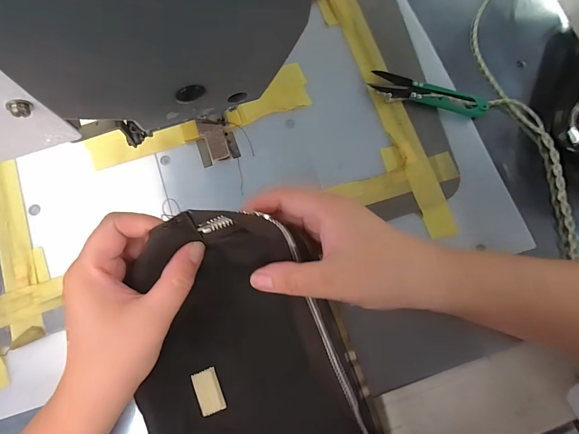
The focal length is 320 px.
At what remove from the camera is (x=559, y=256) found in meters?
0.305

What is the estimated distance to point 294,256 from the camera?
21.0 cm

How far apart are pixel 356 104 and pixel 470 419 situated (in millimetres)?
278

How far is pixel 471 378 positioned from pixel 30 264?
371 millimetres

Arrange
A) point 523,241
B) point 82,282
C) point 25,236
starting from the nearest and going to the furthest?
point 82,282 < point 25,236 < point 523,241

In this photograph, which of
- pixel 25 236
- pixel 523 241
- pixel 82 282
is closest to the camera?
pixel 82 282

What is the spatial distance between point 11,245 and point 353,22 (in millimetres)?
367

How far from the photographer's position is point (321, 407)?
0.781ft

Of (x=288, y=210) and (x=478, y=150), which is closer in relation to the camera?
(x=288, y=210)

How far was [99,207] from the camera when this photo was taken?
0.268m

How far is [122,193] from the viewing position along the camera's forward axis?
27.1 cm

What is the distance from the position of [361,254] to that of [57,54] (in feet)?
0.584

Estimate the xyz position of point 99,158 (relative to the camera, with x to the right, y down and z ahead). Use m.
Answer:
(-0.167, -0.052, 0.268)

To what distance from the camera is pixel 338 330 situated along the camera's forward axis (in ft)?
0.780

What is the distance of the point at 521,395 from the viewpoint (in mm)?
284

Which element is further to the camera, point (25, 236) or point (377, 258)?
point (25, 236)

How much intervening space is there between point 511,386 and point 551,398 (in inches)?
1.35

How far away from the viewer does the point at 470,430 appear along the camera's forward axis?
0.902ft

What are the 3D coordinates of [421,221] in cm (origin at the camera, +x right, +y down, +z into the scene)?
(11.1, 0.3, 28.8)

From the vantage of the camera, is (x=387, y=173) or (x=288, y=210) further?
(x=387, y=173)

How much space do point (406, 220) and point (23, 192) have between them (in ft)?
1.082

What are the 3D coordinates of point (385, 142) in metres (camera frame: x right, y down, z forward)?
(0.085, -0.068, 0.297)

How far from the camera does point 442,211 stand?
28.8cm
